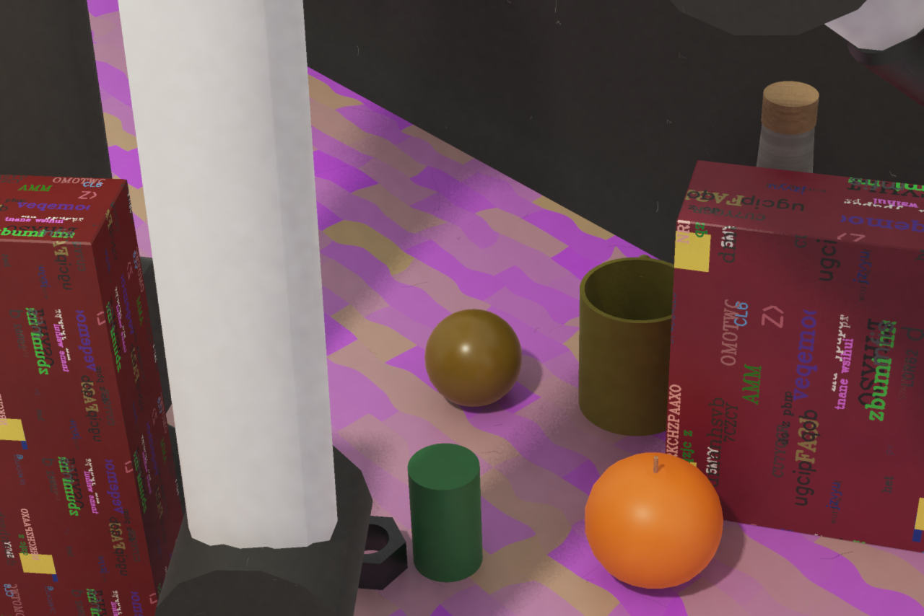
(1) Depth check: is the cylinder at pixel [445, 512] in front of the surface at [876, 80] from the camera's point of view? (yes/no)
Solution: yes
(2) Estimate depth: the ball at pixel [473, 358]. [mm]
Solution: I'd say 1050 millimeters.
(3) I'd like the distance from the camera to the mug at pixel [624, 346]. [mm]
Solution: It's about 1023 millimeters away.
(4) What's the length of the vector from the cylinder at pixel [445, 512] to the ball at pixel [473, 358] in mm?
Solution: I get 145 millimeters.
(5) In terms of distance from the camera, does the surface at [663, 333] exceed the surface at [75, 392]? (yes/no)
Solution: yes
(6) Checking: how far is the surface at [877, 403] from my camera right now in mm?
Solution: Its depth is about 918 millimeters.
